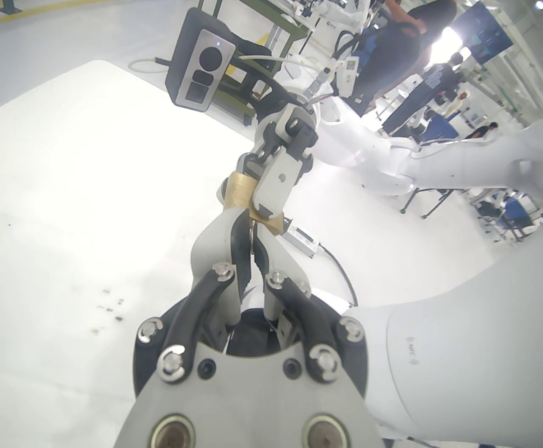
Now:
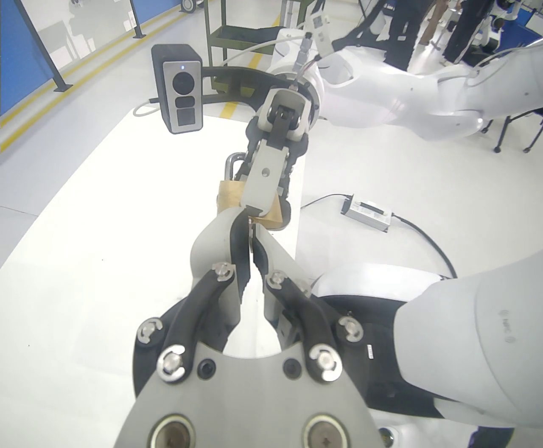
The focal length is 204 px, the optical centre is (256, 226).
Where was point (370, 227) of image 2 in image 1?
[300, 251]
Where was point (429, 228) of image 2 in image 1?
[344, 262]
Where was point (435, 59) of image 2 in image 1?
[375, 126]
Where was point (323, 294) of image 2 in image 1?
[253, 307]
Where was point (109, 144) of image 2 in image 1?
[54, 87]
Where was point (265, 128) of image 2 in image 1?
[283, 136]
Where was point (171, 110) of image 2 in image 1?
[185, 80]
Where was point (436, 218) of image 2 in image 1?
[351, 254]
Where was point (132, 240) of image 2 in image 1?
[55, 209]
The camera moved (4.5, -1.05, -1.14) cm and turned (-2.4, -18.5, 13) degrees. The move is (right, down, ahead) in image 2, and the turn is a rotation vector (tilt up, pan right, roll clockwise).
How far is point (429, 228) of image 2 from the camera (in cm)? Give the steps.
Same point in image 1: (344, 262)
Lens distortion: too large to triangulate
Depth by eye ≈ 121.9 cm
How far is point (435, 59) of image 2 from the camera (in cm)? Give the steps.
Same point in image 1: (375, 126)
Lens distortion: too large to triangulate
Depth by eye ≈ 272.2 cm
